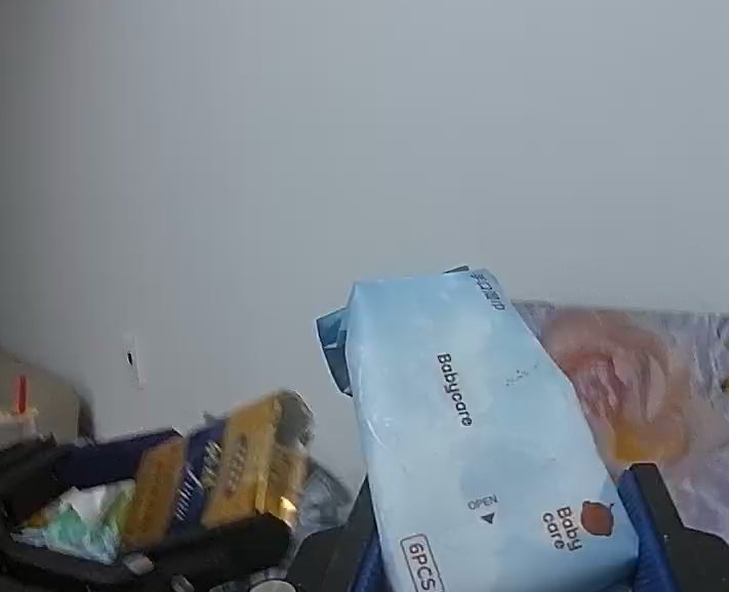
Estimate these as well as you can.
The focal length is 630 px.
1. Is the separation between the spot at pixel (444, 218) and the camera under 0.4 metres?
No.
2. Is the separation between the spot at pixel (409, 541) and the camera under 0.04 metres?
No.
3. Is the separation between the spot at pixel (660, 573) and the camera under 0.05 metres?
No.
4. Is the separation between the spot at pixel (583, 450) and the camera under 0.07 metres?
No.
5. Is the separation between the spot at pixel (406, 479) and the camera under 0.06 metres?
No.
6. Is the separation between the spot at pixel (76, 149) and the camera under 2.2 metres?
Yes.
